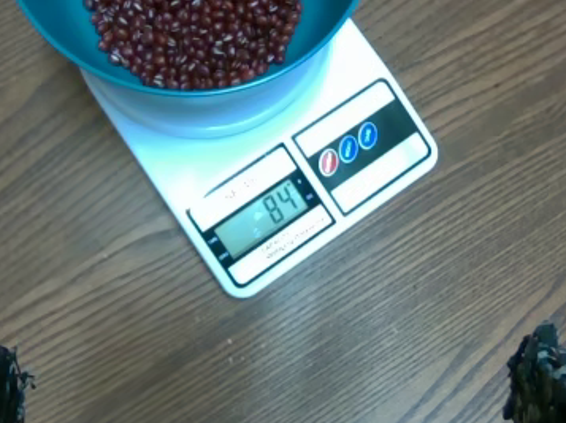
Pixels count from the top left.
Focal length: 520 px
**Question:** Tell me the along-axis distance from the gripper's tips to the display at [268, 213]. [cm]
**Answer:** 18.8 centimeters

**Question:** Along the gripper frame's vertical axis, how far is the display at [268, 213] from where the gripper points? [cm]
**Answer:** down: 6.7 centimeters

